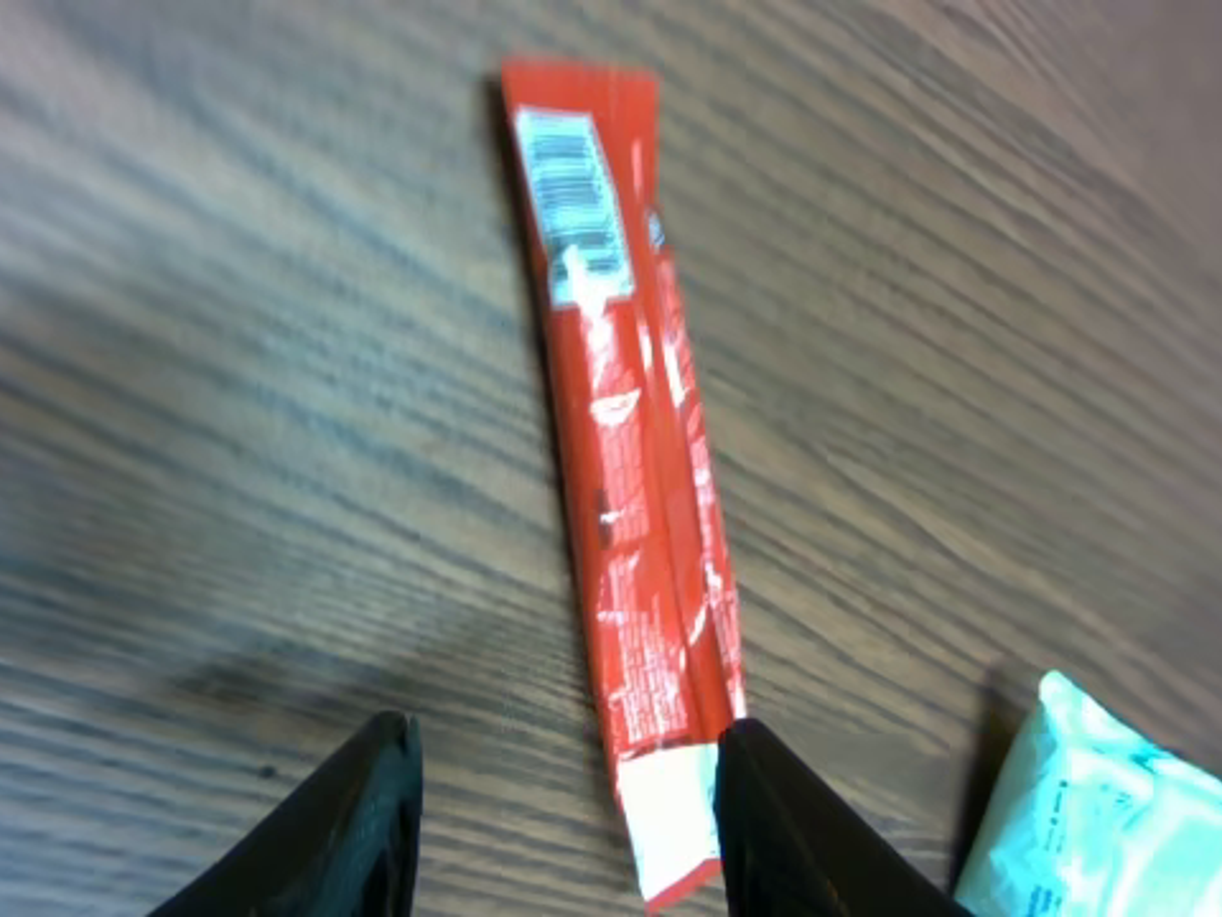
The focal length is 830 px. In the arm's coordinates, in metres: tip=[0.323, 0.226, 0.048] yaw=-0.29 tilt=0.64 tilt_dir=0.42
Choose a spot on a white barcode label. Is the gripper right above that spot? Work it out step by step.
White barcode label: pixel (568, 189)
Going straight down, the gripper lands at: (424, 649)
Gap right in the image ≈ 0.021 m
Gap up in the image ≈ 0.078 m
Image right, in the arm's axes = (cos(yaw), sin(yaw)) = (cos(-0.29), sin(-0.29)) = (0.958, -0.286)
Image up, in the arm's axes = (-sin(yaw), cos(yaw)) = (0.286, 0.958)
Move = gap right · image right + gap up · image up = 0.021 · (0.958, -0.286) + 0.078 · (0.286, 0.958) = (0.042, 0.069) m
New position = tip + move = (0.323, 0.226) + (0.042, 0.069) = (0.365, 0.295) m
Distance to move = √(0.042² + 0.069²) = 0.081 m
Lined up (within 0.02 m)? 0.081 ≥ 0.02, so no
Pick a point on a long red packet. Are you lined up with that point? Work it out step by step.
Long red packet: pixel (637, 462)
Going straight down, the gripper lands at: (424, 649)
Gap right in the image ≈ 0.035 m
Gap up in the image ≈ 0.032 m
Image right, in the arm's axes = (cos(yaw), sin(yaw)) = (cos(-0.29), sin(-0.29)) = (0.958, -0.286)
Image up, in the arm's axes = (-sin(yaw), cos(yaw)) = (0.286, 0.958)
Move = gap right · image right + gap up · image up = 0.035 · (0.958, -0.286) + 0.032 · (0.286, 0.958) = (0.043, 0.021) m
New position = tip + move = (0.323, 0.226) + (0.043, 0.021) = (0.366, 0.247) m
Distance to move = √(0.043² + 0.021²) = 0.048 m
Lined up (within 0.02 m)? 0.048 ≥ 0.02, so no
